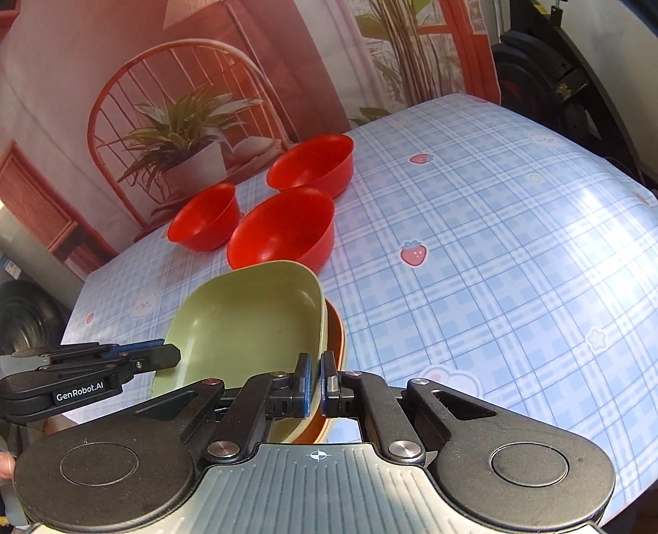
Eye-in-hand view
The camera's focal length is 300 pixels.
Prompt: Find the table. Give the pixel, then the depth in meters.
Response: (493,267), 0.226 m

